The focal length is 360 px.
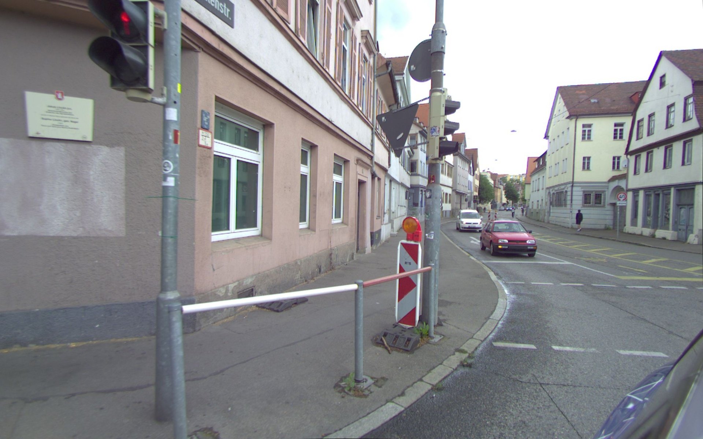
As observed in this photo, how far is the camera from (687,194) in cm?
2375

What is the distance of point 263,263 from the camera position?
5.81 meters

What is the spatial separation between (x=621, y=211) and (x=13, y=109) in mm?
43333

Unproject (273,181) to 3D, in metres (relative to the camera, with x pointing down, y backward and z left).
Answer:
(-0.55, -6.08, 1.23)

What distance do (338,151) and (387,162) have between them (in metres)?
9.26

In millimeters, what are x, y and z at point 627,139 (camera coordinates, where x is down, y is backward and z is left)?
(-6928, -34680, -26783)

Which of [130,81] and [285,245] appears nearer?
[130,81]

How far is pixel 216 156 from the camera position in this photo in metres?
4.90

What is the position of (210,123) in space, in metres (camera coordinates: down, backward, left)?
(-1.06, -4.38, 1.64)

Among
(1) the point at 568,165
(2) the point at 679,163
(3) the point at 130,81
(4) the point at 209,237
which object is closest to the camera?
(3) the point at 130,81

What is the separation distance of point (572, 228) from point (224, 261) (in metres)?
37.6

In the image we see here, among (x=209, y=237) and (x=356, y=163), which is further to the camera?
(x=356, y=163)

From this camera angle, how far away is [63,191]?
362 centimetres

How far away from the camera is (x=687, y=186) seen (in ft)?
76.8

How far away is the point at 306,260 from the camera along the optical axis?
7.56 meters

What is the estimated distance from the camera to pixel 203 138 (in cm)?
421

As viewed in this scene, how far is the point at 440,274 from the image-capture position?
9335mm

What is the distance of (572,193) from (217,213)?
40215 mm

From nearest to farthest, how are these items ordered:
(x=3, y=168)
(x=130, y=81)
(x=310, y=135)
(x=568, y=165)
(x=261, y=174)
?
(x=130, y=81)
(x=3, y=168)
(x=261, y=174)
(x=310, y=135)
(x=568, y=165)

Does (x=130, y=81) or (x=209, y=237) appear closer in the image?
(x=130, y=81)

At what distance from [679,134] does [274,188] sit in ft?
97.0

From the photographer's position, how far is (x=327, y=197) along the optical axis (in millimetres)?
8812

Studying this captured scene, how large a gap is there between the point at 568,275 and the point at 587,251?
7992 mm
